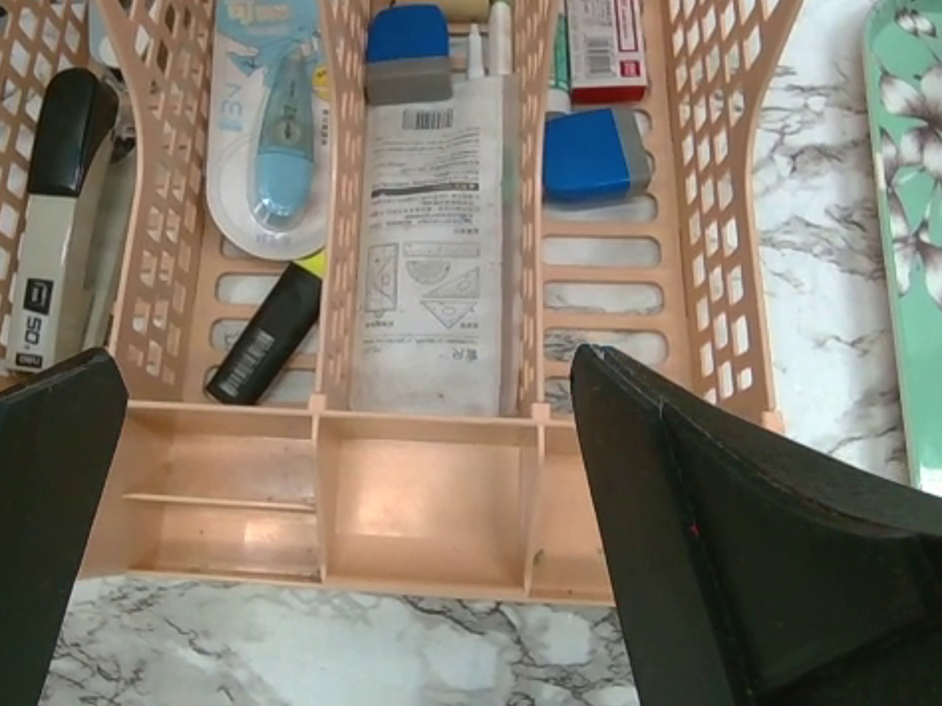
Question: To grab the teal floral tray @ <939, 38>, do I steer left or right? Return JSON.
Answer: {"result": "right"}

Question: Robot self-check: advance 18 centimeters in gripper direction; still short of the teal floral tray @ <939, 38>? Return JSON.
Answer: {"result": true}

